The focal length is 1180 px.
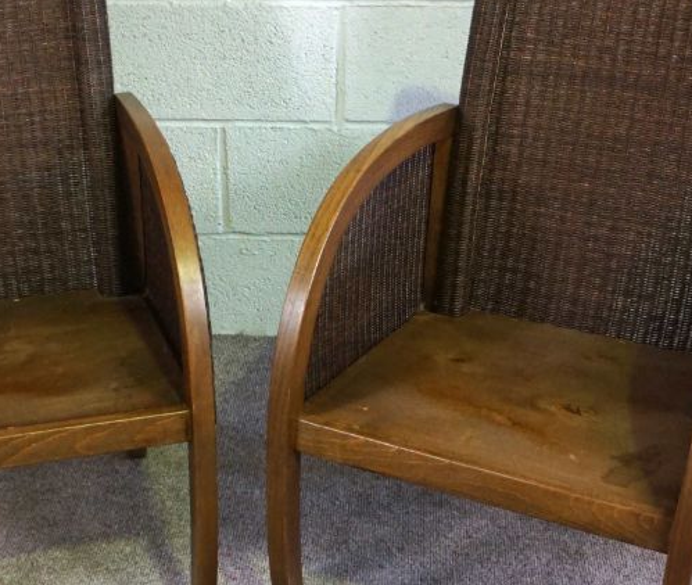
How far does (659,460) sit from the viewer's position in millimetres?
1270

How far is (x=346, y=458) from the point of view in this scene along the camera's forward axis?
132cm

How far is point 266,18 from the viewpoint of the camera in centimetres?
205

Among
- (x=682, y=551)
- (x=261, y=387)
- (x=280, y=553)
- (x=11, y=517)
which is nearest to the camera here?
(x=682, y=551)

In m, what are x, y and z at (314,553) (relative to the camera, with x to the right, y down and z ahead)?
(-0.05, 0.37, 1.67)

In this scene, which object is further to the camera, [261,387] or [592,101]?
[261,387]

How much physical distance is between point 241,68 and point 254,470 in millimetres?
715

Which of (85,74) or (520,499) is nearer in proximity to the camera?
(520,499)

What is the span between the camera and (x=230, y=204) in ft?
7.23

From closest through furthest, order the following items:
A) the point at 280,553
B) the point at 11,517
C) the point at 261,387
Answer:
the point at 280,553 → the point at 11,517 → the point at 261,387

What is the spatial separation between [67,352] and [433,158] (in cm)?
54

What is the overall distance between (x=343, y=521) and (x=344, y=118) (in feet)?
2.47

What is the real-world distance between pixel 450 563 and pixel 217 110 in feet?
3.05

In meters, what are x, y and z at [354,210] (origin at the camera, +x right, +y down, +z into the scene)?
(0.01, -0.09, 1.33)

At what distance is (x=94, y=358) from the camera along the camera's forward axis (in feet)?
4.77

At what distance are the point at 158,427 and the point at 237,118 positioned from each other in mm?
929

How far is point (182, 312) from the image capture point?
131cm

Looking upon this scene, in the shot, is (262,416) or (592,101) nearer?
(592,101)

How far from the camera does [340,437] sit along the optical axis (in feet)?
4.31

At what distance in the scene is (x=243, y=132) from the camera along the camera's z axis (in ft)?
7.03

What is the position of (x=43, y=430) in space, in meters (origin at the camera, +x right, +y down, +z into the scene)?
(-0.34, 0.15, 1.29)

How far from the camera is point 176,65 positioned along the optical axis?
2089 mm

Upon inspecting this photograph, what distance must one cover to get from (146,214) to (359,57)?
68cm
